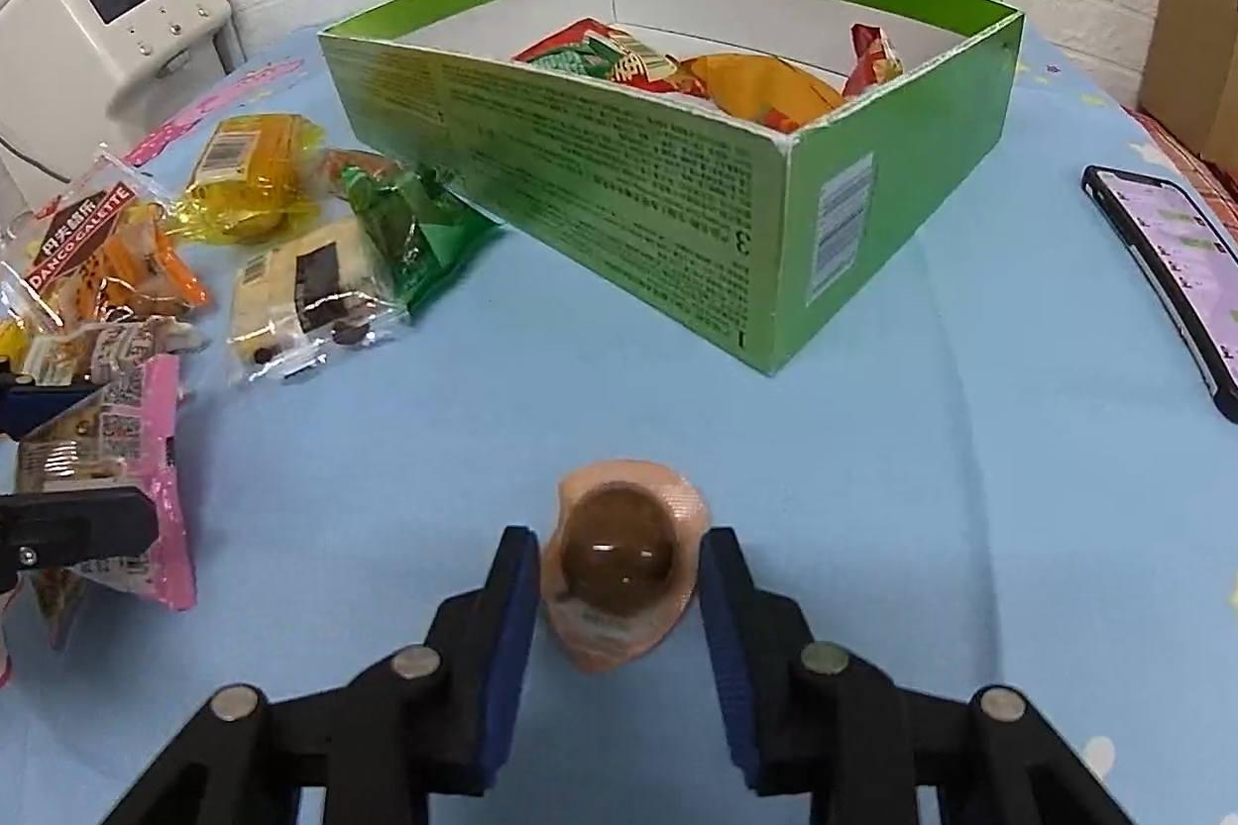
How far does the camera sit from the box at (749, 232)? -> Roughly 13 cm from the viewpoint.
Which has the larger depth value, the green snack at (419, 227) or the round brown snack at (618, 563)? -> The farther one is the green snack.
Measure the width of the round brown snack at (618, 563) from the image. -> Something like 2 cm.
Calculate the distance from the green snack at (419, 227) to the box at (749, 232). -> About 11 cm apart.
